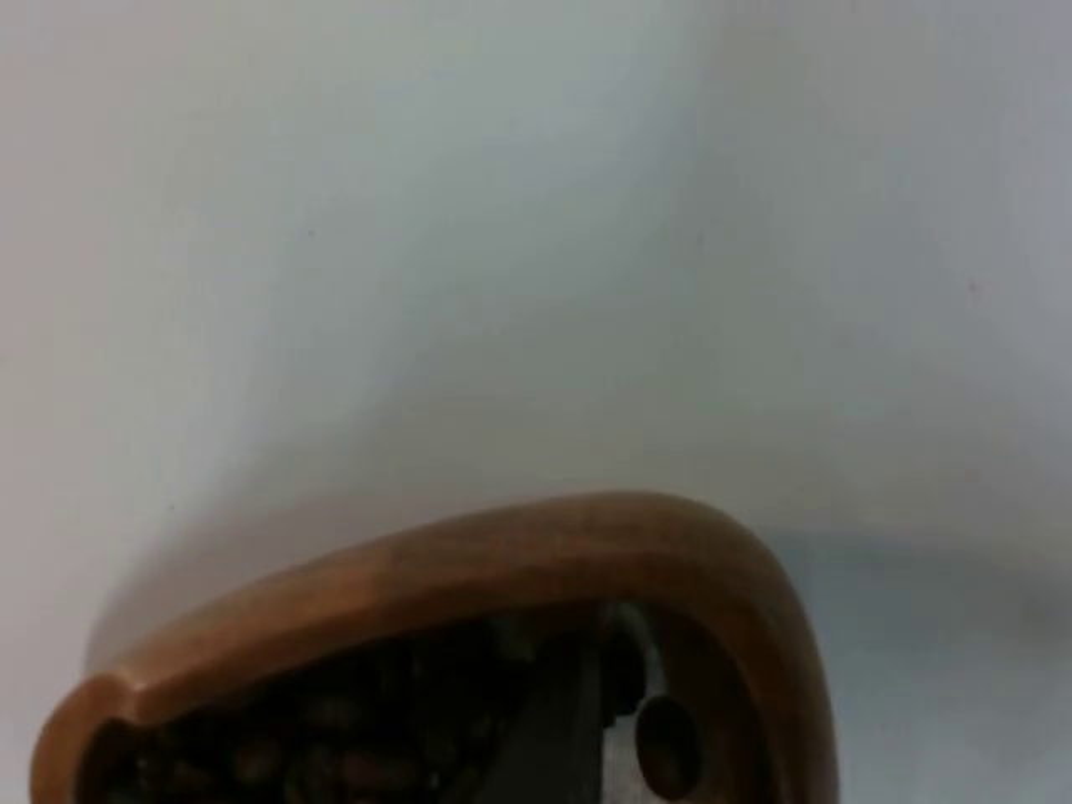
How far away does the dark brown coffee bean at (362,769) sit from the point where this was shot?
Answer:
Estimated at 13.2cm.
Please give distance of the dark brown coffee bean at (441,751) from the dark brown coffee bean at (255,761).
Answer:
That's roughly 2.4cm.
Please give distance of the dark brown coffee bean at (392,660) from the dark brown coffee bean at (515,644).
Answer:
Around 1.6cm, point to point.
